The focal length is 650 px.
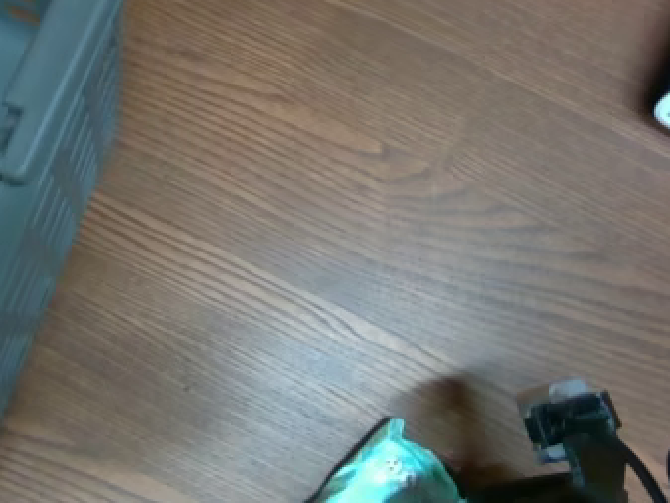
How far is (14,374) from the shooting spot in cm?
38.0

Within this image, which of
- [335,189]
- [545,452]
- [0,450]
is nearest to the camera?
[545,452]

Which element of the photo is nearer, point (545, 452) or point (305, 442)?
point (545, 452)

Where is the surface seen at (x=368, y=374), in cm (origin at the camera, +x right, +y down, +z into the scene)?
(2.2, 8.7, 45.9)

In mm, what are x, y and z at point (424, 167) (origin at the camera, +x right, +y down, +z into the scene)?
(63, -60, 492)

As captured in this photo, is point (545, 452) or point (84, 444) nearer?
point (545, 452)

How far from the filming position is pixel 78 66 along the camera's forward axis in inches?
7.64

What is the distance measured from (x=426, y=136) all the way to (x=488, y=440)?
223 mm

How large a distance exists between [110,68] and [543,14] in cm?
34.9

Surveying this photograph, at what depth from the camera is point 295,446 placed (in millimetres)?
440

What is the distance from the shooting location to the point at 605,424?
371mm

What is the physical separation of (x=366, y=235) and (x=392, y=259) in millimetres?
25

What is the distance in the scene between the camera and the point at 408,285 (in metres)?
0.47

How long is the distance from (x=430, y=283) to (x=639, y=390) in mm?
173

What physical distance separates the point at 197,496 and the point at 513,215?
303 mm

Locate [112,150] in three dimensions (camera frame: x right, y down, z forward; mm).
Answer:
(-157, -72, 442)

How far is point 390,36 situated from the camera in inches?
19.75

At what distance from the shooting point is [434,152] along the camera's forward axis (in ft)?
1.62

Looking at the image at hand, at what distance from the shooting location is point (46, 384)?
0.41m

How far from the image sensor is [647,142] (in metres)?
0.54

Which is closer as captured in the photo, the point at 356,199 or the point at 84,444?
the point at 84,444

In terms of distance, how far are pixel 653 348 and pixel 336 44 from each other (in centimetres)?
32.3

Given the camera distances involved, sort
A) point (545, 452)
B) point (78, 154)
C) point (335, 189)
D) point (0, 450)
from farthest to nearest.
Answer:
point (335, 189), point (0, 450), point (545, 452), point (78, 154)
